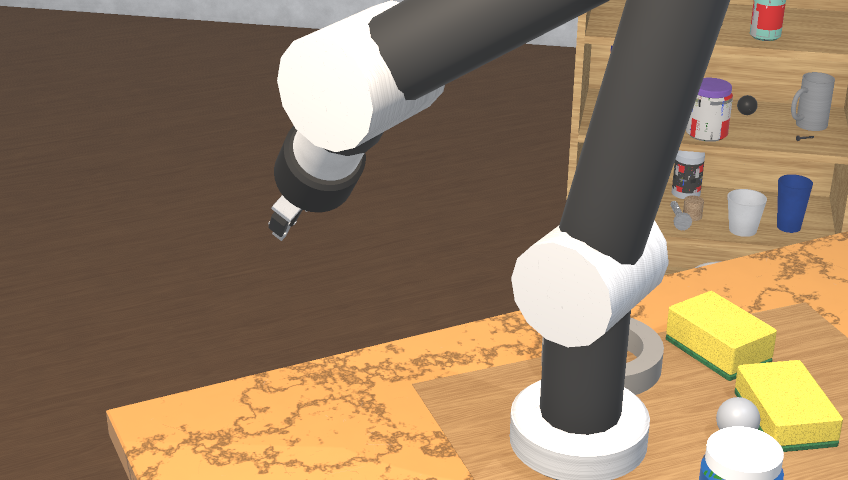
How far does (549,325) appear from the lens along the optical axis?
1116 mm

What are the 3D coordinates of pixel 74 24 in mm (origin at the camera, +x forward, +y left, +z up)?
(4782, 1197, 738)

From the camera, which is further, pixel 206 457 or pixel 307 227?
pixel 307 227

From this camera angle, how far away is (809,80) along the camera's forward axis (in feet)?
9.63

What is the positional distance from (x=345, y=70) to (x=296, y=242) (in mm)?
2415

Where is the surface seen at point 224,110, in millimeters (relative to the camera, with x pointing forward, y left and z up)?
(4134, 591, 383)

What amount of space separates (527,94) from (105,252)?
1.49 metres

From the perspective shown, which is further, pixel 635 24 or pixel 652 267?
pixel 652 267

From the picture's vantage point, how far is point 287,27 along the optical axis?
4.77 m

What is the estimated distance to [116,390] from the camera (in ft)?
9.35

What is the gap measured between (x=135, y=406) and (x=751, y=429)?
549 millimetres

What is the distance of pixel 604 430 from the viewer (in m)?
1.17

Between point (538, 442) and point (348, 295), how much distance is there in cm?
205.0

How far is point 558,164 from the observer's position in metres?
3.82

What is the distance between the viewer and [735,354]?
1288 mm

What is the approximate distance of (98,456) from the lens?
2657 mm

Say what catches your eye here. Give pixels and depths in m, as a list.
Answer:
- sponge (719, 334): 1.302 m

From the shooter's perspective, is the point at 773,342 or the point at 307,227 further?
the point at 307,227
